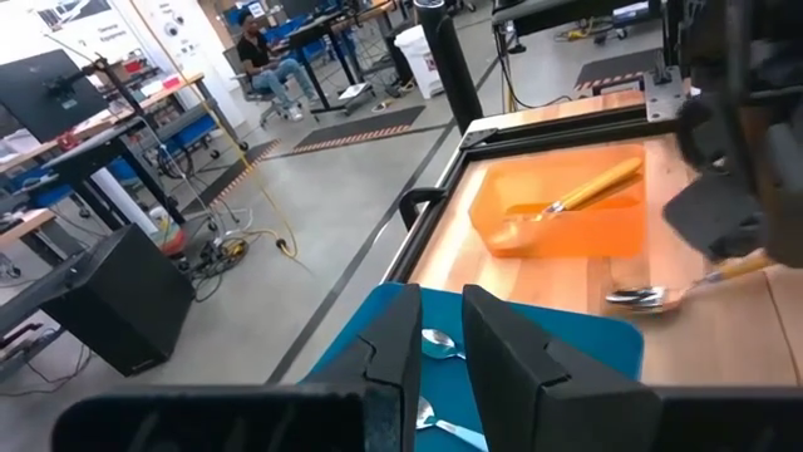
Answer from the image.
Q: fingertips to the orange bin @ x=595, y=231, forward component along the tool axis only? Answer in mm. Tell me briefly.
A: Estimated 298 mm.
Q: Tell the distance of the fingers tips to the silver-bowled spoon @ x=428, y=425. Answer in mm. Tell me briefly.
A: approx 286 mm
Q: What direction, left or right, puts the gripper in line with the orange bin @ x=595, y=231? Tell me briefly.
A: Going by the photo, right.
